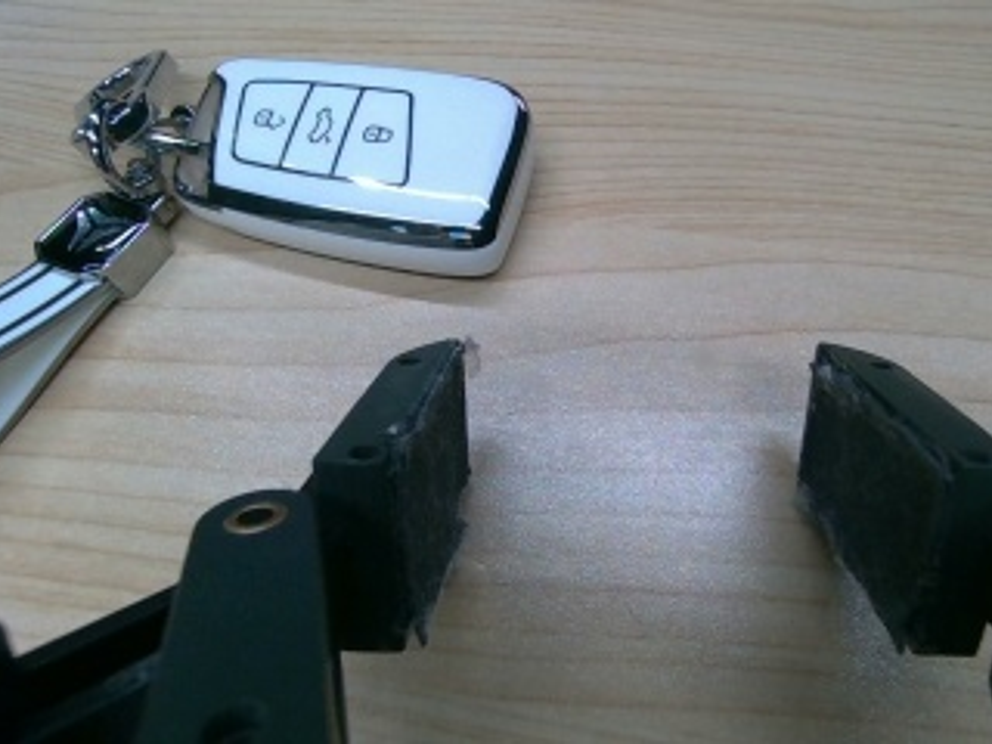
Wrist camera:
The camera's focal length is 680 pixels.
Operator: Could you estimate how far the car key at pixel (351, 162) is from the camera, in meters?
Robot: About 0.120 m
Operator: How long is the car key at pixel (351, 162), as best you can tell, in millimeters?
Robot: About 80 mm
